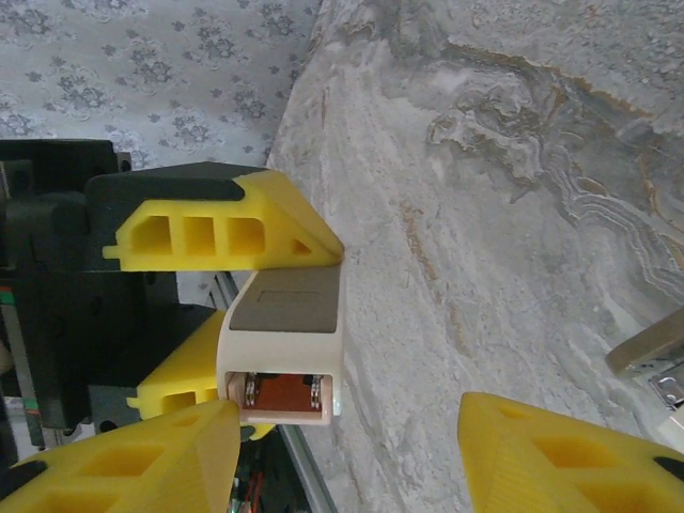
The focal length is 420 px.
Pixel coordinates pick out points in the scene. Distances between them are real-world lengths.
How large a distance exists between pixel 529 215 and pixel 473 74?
0.365 ft

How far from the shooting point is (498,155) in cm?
24.3

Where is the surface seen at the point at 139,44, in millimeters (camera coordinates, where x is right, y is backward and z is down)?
(-247, -501, -258)

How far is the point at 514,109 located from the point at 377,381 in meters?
0.197

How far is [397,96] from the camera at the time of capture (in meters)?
0.340

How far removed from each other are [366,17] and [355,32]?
0.019 metres

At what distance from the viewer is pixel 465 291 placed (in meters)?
0.246

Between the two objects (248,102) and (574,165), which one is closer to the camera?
(574,165)

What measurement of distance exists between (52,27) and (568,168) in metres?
0.548

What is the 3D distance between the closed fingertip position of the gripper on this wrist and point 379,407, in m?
0.210

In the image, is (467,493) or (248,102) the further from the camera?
(248,102)

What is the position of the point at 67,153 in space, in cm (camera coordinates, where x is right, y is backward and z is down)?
(-8.4, -12.7, -3.2)

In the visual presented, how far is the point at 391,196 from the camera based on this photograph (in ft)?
1.058

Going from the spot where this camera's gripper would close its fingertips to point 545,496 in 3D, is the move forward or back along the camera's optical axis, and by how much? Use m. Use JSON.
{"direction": "back", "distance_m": 0.037}

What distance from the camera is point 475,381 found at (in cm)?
22.9

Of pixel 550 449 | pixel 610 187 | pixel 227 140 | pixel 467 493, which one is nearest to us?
pixel 550 449

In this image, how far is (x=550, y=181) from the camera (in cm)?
21.2

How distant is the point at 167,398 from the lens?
0.411 ft

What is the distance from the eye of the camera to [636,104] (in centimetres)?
18.4

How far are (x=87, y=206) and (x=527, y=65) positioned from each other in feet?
0.775

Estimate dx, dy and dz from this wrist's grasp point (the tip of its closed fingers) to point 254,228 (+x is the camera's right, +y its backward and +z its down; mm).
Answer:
(-27, -29, -44)

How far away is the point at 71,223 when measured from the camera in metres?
0.106

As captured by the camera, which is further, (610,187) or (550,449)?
(610,187)

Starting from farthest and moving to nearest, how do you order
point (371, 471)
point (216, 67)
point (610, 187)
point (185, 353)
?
point (216, 67)
point (371, 471)
point (610, 187)
point (185, 353)

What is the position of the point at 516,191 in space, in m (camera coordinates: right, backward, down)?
(0.095, -0.228, -0.036)

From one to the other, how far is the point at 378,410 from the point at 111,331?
0.199 metres

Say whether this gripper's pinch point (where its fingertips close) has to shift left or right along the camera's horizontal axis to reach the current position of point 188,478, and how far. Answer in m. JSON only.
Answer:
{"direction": "left", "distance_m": 0.026}
